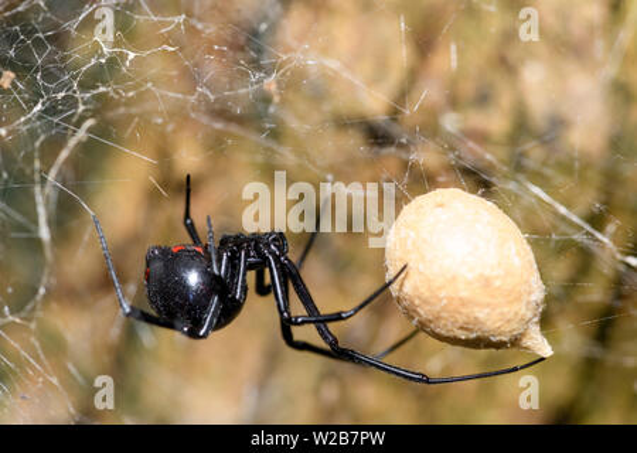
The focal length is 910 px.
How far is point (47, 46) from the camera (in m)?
0.077
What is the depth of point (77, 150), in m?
0.089
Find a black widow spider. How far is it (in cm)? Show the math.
Pixel: (222, 293)
Endpoints: (61, 187), (537, 361)
Apparent span = √((537 - 61)² + (361 - 187)²) = 507 px
Real span ≈ 3.9 cm
Depth = focal length × real span / apparent span = 910 × 3.9 / 507 = 7.0 cm
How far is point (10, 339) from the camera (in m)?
0.094
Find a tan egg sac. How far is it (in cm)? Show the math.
Pixel: (466, 273)
Endpoints: (405, 207), (542, 356)
Apparent span = √((542 - 405)² + (356 - 207)²) = 202 px
Real span ≈ 1.3 cm
Depth = focal length × real span / apparent span = 910 × 1.3 / 202 = 5.9 cm
